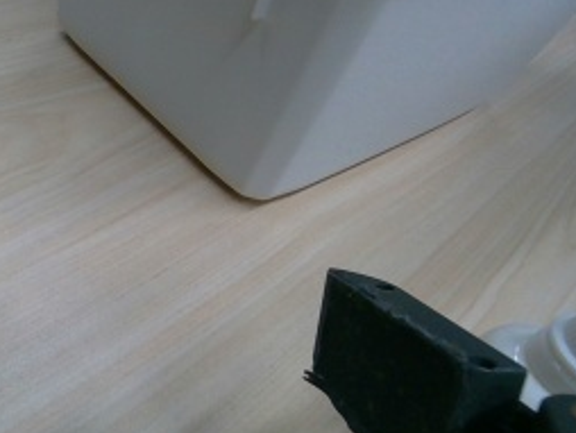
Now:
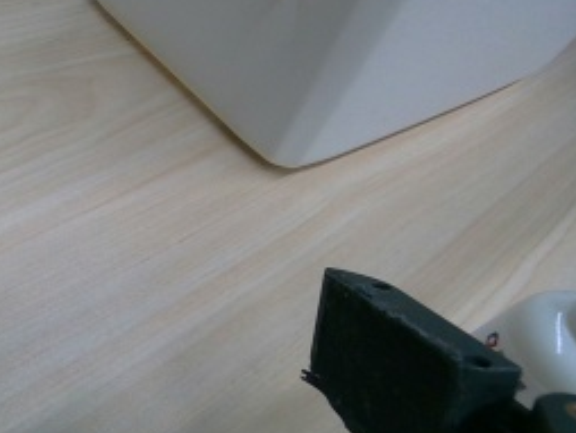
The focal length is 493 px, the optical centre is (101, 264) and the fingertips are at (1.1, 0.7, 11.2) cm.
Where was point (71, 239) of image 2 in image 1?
[46, 278]
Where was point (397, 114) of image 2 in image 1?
[362, 144]
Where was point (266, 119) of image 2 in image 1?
[237, 151]
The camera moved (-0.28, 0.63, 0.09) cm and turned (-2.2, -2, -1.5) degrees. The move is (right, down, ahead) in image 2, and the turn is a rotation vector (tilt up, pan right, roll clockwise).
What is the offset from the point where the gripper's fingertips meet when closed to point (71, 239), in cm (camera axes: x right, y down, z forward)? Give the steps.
Same point in image 1: (46, 278)
Lens distortion: small
Without the rotation = (46, 278) rotated by (2.2, 2, 1.5) degrees = (63, 258)
Parallax in y = 258 - 239 = 19 px
Pixels from centre = 258 - 264 = -6 px
Depth = (focal length * move down - pixels from centre * move ahead) / parallax = (493 * 0.63 - (-6) * 0.09) / 19 = (310.59 - (-0.54)) / 19 = 311.13 / 19 = 16.4 cm
Right of the camera = (x - centre x) * depth / focal length = (71 - 101) * 16.4 / 493 = -1.0 cm
Down from the camera = (y - centre y) * depth / focal length = (239 - 264) * 16.4 / 493 = -0.8 cm
Offset = (right, down, depth) - fingertips = (-1.0, -0.8, 16.4) - (1.1, 0.7, 11.2) = (-2.1, -1.5, 5.2) cm
Would the fingertips close on that exact spot? no
